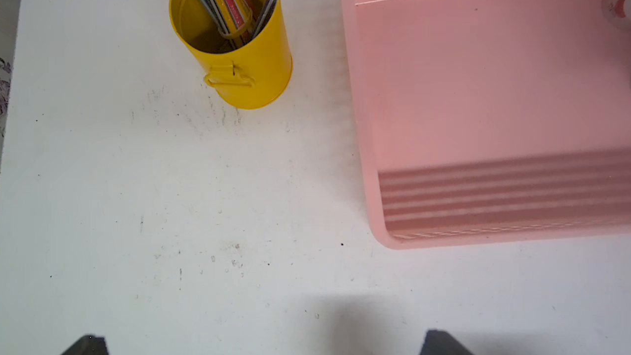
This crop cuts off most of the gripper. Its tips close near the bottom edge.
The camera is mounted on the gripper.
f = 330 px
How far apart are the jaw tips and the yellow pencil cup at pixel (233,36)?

roughly 24.8 cm

